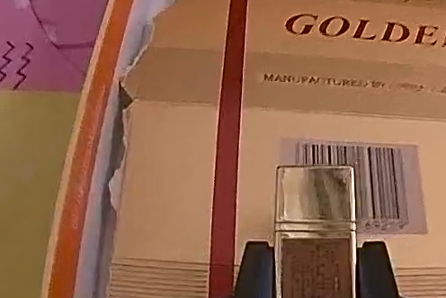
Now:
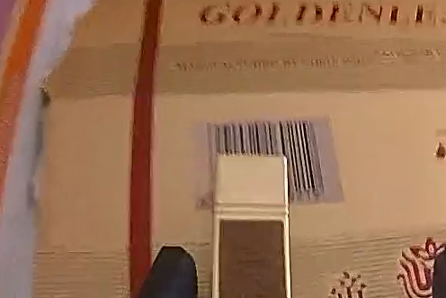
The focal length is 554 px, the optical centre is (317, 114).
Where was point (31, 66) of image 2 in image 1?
[116, 68]
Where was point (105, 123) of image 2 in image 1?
[190, 133]
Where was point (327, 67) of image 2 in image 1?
[412, 94]
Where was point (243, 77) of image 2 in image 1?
[329, 98]
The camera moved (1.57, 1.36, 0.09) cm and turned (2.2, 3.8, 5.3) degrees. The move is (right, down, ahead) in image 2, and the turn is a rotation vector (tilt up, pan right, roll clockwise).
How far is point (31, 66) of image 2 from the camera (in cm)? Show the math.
Same point in image 1: (116, 68)
Lens distortion: too large to triangulate
Estimated depth ~ 15.0 cm
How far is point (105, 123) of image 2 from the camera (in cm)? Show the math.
Same point in image 1: (190, 133)
Lens distortion: too large to triangulate
Estimated depth ~ 15.7 cm
